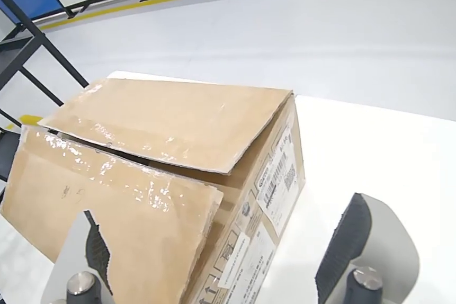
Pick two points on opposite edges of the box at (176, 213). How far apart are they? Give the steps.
Actual size ≈ 36.0 cm
Edges: (3, 201), (286, 222)
Apparent size = √((286 − 3)² + (222 − 201)²) = 284 px
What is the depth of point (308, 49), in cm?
146.8
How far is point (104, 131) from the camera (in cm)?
28.0
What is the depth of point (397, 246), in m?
0.08
